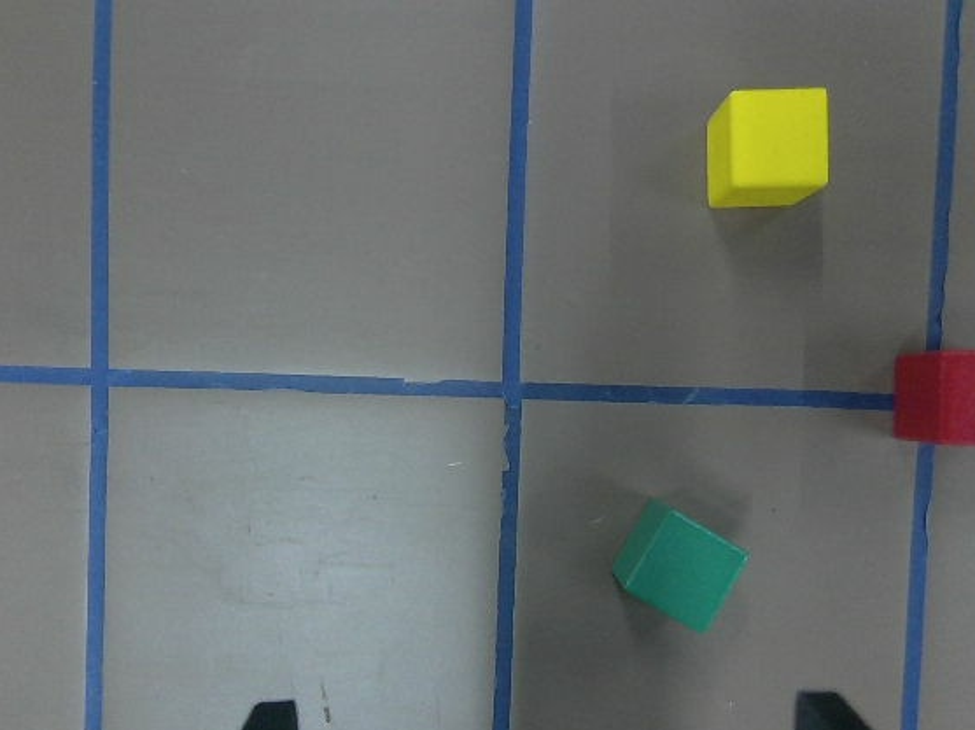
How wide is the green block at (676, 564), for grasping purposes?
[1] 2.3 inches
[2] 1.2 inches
1
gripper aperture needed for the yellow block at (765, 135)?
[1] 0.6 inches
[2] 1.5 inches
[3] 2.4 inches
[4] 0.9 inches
3
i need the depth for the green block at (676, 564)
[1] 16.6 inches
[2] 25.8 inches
1
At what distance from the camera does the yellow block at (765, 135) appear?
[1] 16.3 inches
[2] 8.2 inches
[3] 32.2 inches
1
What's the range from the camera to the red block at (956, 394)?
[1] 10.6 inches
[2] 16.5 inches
2
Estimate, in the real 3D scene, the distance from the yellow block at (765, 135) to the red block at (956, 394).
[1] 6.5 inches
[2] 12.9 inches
1
